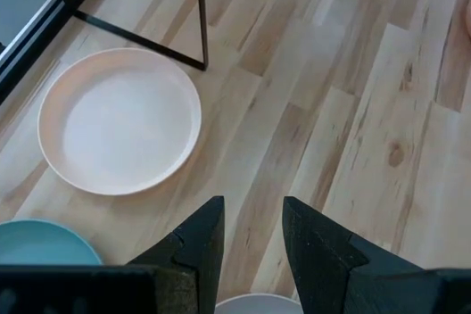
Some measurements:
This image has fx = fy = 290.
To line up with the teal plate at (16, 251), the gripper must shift left.
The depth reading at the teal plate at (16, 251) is 30 cm.
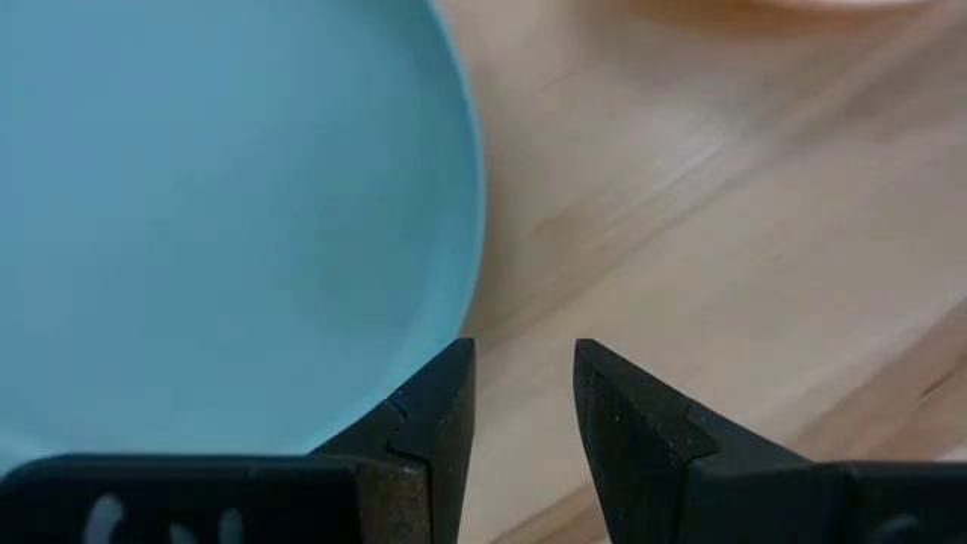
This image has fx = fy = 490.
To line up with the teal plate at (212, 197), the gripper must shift left.
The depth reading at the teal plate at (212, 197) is 14 cm.
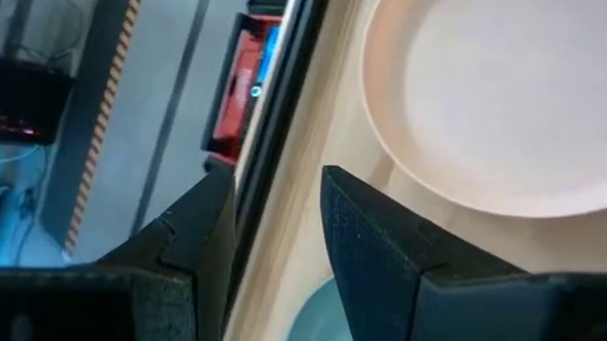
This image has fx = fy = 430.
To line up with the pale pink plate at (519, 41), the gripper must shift right.
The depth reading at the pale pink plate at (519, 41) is 25 cm.
